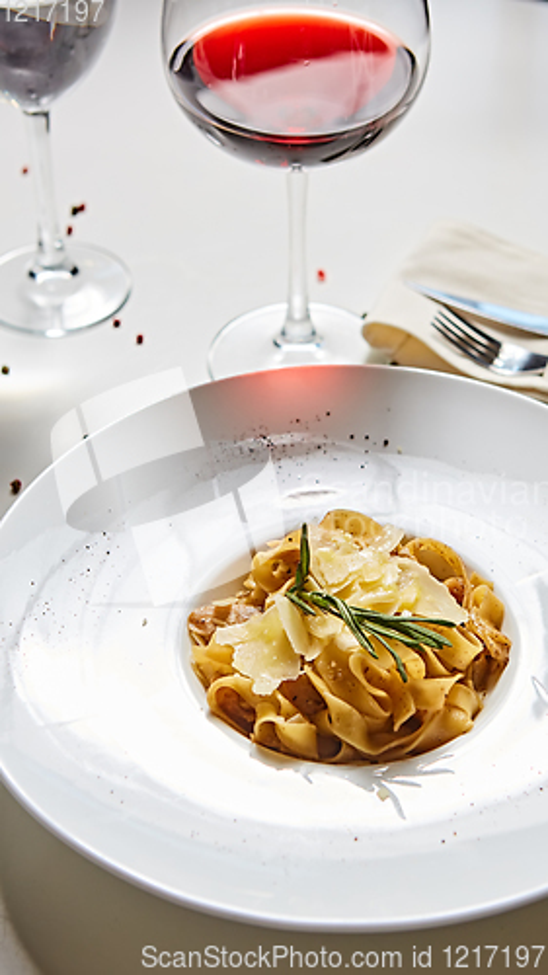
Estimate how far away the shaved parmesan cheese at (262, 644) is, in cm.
98.7
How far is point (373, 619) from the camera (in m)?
0.985
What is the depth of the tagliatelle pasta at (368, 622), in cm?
99.0
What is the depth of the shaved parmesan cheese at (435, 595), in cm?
100.5
